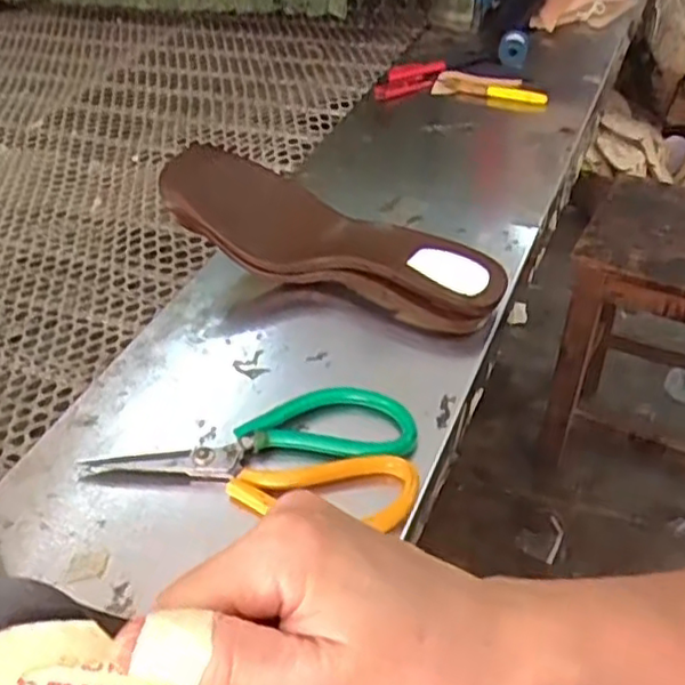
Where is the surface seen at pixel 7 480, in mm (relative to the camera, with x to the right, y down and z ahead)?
(-197, 81, 432)

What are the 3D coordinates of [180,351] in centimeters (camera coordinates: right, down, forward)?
(-11.1, 0.6, 50.3)

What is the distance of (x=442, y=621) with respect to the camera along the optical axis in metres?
0.212

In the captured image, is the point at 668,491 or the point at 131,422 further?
the point at 668,491

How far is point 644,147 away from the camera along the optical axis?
1.689 metres

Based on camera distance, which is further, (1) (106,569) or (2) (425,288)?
(2) (425,288)

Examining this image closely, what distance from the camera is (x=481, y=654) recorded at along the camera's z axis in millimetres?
214

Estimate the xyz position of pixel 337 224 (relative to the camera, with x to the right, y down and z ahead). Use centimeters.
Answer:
(-0.4, -8.9, 55.0)

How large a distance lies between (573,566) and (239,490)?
2.868ft

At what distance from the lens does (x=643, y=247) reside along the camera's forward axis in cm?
98.2

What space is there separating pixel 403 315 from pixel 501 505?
2.672 ft

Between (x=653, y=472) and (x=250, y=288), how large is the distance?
3.219 ft

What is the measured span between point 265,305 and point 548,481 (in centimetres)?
88.7

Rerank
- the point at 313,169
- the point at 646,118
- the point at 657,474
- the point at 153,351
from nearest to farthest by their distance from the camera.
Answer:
the point at 153,351 < the point at 313,169 < the point at 657,474 < the point at 646,118

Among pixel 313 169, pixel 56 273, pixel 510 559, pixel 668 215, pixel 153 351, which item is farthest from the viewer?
pixel 510 559

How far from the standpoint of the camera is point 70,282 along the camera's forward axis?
615mm

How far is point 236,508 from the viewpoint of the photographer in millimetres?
401

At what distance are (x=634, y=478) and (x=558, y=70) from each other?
0.736 metres

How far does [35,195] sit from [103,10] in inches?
20.00

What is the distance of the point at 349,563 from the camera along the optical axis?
0.694 ft

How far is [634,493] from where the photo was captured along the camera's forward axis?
1255 millimetres

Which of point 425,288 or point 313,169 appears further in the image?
point 313,169

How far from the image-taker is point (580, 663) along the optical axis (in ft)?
0.732
